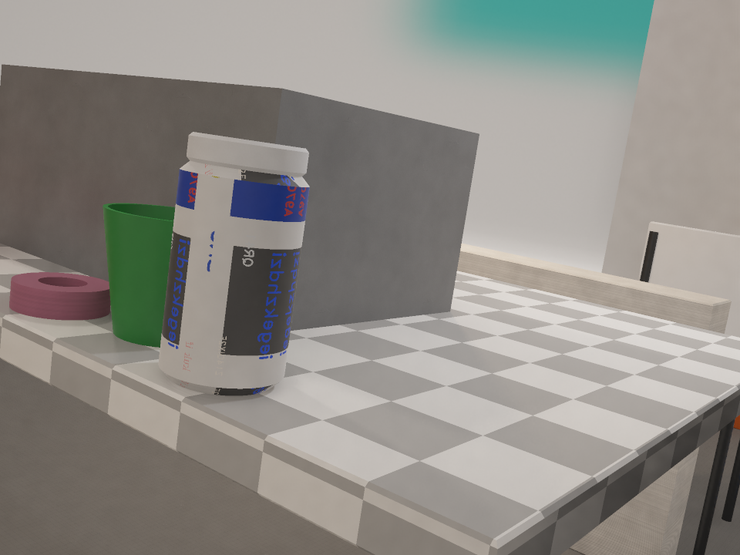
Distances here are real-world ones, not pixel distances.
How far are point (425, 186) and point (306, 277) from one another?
0.156m

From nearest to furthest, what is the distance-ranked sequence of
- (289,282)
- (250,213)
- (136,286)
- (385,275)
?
1. (250,213)
2. (289,282)
3. (136,286)
4. (385,275)

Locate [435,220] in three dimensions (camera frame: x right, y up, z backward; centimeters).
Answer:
(5.9, 5.1, -69.3)

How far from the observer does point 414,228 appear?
2.196 feet

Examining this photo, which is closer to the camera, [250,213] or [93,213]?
[250,213]

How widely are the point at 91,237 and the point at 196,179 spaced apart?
0.308 m

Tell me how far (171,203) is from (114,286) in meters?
0.129

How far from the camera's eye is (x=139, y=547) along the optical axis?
1.715 meters

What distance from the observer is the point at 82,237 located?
66.6cm

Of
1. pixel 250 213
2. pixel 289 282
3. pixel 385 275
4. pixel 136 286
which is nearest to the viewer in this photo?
pixel 250 213

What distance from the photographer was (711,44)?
14.965ft

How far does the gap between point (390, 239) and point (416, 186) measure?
2.06 inches

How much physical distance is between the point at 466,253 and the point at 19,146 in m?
1.559

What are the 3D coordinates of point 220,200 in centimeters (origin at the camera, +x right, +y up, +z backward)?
(-7.4, 3.8, -38.5)

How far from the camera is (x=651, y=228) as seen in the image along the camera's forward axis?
2448mm

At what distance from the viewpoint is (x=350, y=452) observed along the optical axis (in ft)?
1.166

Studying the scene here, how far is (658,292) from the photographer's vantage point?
6.089 feet

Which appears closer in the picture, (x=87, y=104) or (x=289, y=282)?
(x=289, y=282)

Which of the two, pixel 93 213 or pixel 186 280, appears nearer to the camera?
pixel 186 280

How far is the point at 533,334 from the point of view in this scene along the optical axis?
2.281 ft

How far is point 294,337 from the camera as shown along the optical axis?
55.5 cm

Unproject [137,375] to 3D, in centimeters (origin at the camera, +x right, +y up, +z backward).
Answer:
(-12.6, -5.3, -42.0)

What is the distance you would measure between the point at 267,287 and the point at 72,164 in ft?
1.169
